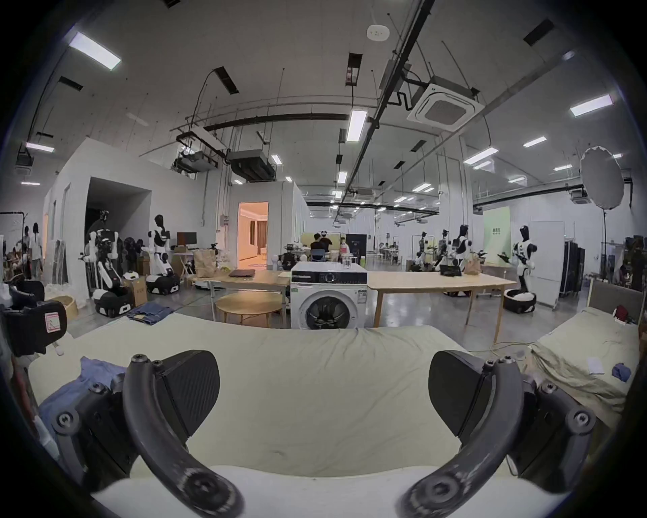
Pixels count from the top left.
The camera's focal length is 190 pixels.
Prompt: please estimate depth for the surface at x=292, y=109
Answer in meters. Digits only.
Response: 4.47

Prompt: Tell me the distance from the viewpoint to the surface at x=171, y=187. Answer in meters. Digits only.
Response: 4.01

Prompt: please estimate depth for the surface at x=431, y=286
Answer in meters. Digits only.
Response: 1.41

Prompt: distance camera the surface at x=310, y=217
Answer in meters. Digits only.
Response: 8.14

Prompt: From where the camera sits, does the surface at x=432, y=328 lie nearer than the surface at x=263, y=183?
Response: Yes.

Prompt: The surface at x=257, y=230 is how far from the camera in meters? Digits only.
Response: 6.68

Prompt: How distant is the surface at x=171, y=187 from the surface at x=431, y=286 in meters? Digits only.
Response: 6.17

